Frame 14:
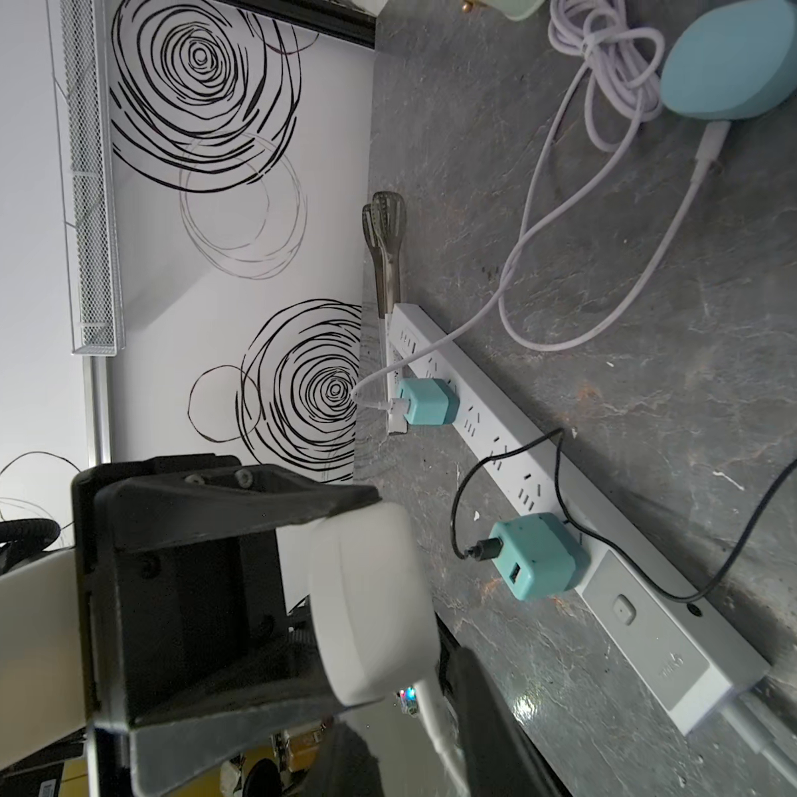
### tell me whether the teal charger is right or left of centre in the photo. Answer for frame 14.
Right

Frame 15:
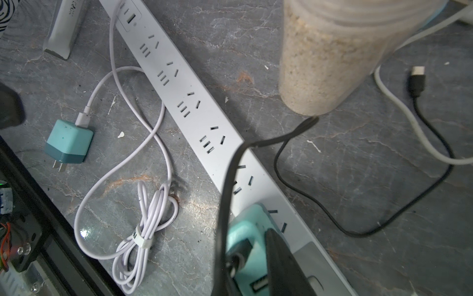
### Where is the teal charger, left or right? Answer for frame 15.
Left

